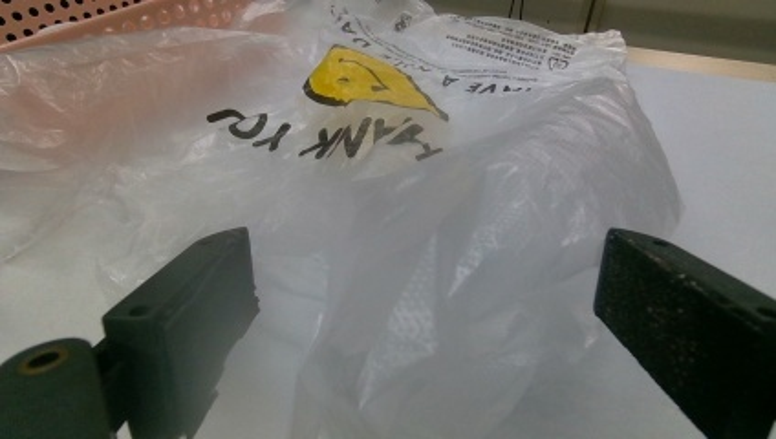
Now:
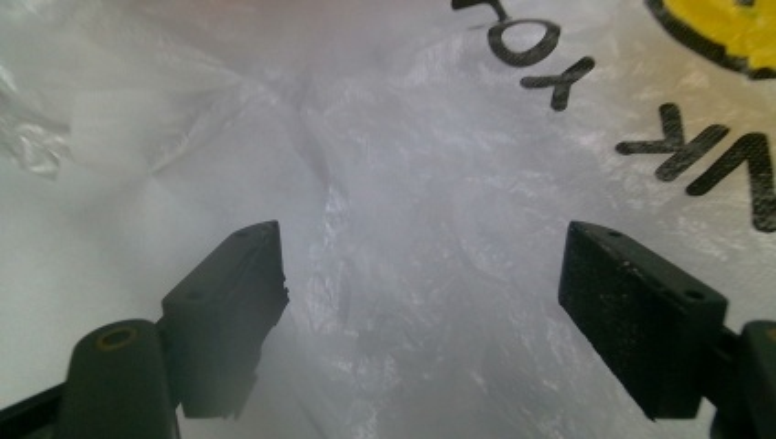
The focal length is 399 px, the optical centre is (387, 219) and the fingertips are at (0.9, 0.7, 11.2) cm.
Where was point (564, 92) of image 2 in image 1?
[276, 142]
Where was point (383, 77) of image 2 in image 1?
[168, 163]
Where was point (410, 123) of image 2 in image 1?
[190, 181]
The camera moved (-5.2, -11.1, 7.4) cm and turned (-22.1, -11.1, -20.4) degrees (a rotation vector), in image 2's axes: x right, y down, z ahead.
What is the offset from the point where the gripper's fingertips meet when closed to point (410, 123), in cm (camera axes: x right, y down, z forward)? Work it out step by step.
Match in image 1: (190, 181)
Lens distortion: small
Corrected for the turn = (190, 181) rotated by (22.1, 11.1, 20.4) degrees = (312, -39)
Parallax in y = -39 - 123 = -162 px
Pixels from centre = -39 - 219 = -258 px
Depth = (focal length · move down - pixels from centre · move ahead) / parallax = (399 · (-11.1) - (-258) · 7.4) / (-162) = (-4428.9 - (-1909.2)) / (-162) = -2519.7 / (-162) = 15.6 cm
Right of the camera = (x - centre x) · depth / focal length = (410 - 387) · 15.6 / 399 = 0.9 cm
Down from the camera = (y - centre y) · depth / focal length = (123 - 219) · 15.6 / 399 = -3.8 cm
From the fingertips = (right, down, depth) - fingertips = (0.9, -3.8, 15.6) - (0.9, 0.7, 11.2) = (0.0, -4.5, 4.4) cm
Between the fingers? no
